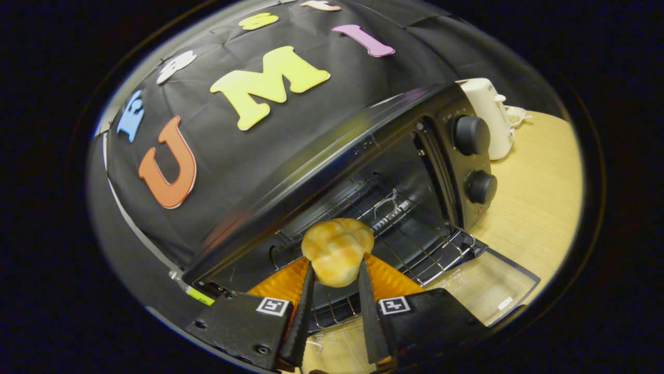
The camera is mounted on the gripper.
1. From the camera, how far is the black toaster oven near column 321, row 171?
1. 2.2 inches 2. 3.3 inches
2.
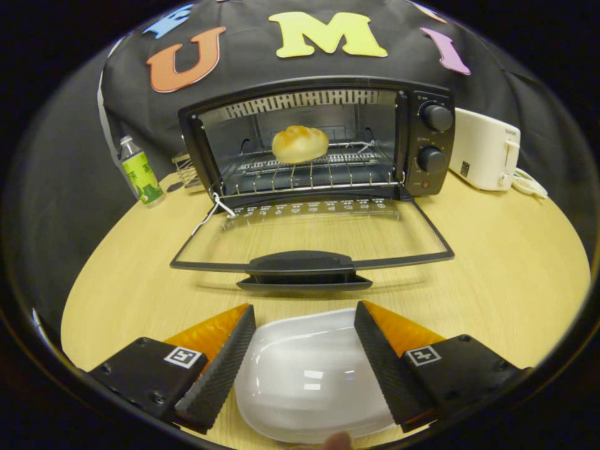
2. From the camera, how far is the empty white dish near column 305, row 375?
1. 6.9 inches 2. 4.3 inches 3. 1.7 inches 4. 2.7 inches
2.
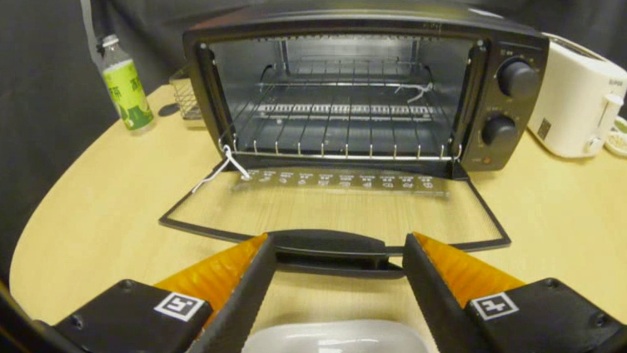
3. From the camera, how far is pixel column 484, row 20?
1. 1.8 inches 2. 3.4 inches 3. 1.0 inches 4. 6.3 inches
4.
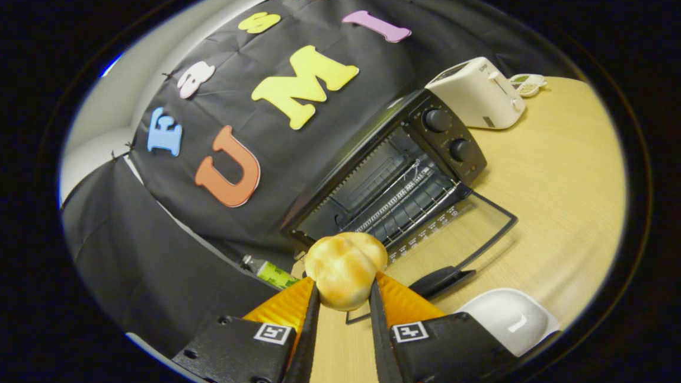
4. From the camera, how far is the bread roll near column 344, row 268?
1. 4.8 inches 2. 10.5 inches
1.
